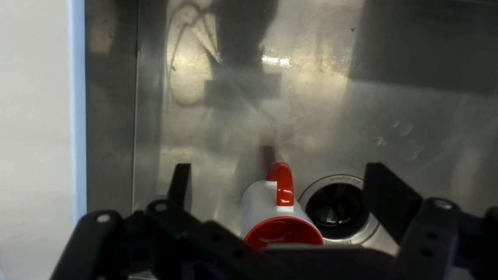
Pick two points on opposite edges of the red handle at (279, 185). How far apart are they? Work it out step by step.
Real span ≈ 5.2 cm
Endpoints: (277, 161), (281, 206)
Span in the image = √((281 − 277)² + (206 − 161)²) = 45 px
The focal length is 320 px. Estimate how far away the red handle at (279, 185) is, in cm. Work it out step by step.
Distance = focal length × real span / span in the image = 320 × 5.2 / 45 = 37.0 cm
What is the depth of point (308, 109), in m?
0.401
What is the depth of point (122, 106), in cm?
35.1
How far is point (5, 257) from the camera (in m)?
0.275
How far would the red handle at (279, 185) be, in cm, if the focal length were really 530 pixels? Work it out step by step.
Distance = focal length × real span / span in the image = 530 × 5.2 / 45 = 61.2 cm
